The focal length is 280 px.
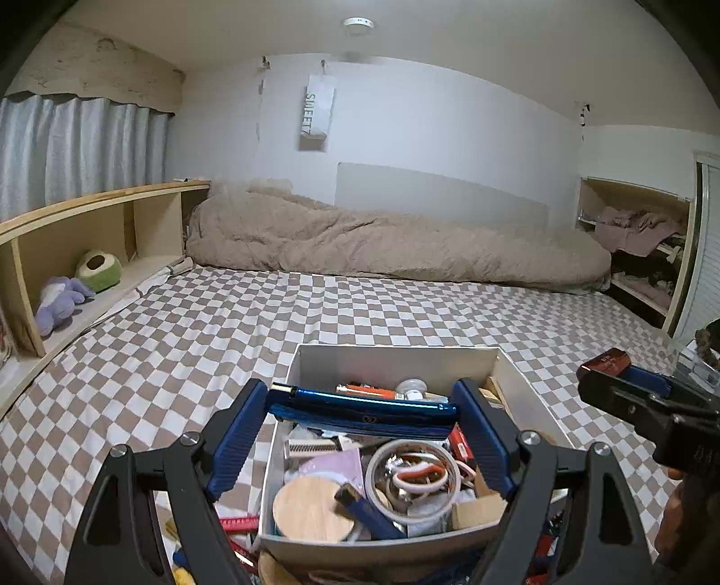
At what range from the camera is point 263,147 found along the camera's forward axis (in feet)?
3.431

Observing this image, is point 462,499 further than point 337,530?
Yes

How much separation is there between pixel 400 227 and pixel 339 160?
41.7 centimetres

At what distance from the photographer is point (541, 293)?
96.8cm

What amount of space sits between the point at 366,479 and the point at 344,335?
407 millimetres

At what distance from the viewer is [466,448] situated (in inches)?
10.01

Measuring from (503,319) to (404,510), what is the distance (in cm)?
68.5

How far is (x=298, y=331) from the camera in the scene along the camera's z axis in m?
0.606

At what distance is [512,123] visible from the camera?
101.0cm

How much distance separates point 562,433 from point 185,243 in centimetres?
118.2

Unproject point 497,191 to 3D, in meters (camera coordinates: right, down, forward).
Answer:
(0.706, -0.587, 1.171)

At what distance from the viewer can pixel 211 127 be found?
0.966 m

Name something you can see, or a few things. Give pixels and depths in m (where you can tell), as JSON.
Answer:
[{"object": "beige fluffy blanket", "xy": [360, 243], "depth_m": 0.979}, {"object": "beige-and-white checkered bed sheet", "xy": [180, 342], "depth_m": 0.490}, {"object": "purple plush", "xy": [59, 302]}, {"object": "white tape ring", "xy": [412, 477]}, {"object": "glossy blue tube", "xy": [365, 401]}, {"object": "white box", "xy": [396, 356], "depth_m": 0.387}]

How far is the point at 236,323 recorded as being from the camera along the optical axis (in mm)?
599

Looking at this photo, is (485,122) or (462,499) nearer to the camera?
(462,499)

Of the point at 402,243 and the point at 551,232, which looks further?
the point at 551,232

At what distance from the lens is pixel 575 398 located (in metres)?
0.425

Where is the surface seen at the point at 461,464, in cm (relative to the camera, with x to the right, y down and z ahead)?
(10.1, 15.2, 22.5)
